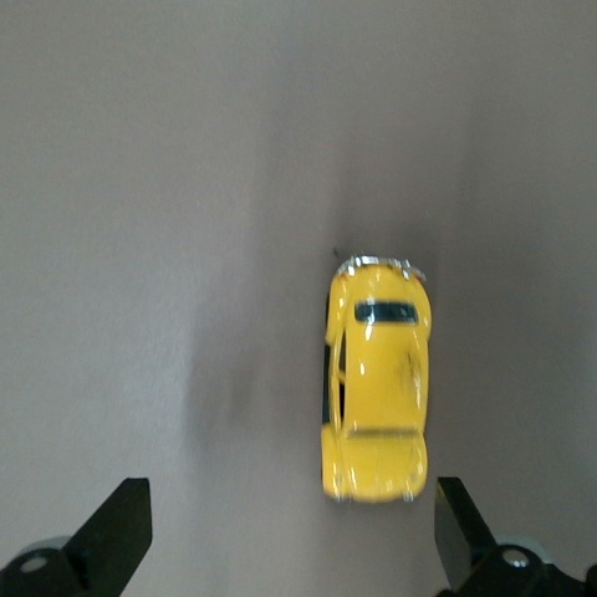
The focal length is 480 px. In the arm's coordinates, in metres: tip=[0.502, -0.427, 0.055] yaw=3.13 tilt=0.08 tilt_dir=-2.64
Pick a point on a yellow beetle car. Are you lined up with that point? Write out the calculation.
Yellow beetle car: at (374, 460)
Where the gripper would land: (293, 427)
Gap right in the picture ≈ 0.033 m
Gap up in the picture ≈ -0.006 m
Picture right, in the arm's axes = (cos(yaw), sin(yaw)) = (cos(3.13), sin(3.13)) = (-1.000, 0.012)
Picture up, in the arm's axes = (-sin(yaw), cos(yaw)) = (-0.012, -1.000)
Move = gap right * picture right + gap up * picture up = 0.033 * (-1.000, 0.012) + (-0.006) * (-0.012, -1.000) = (-0.033, 0.006) m
Target = tip + move = (0.502, -0.427) + (-0.033, 0.006) = (0.469, -0.421) m
Length of the move = sqrt((-0.033)^2 + 0.006^2) = 0.034 m
Lined up (within 0.02 m)? 0.034 >= 0.02, so no
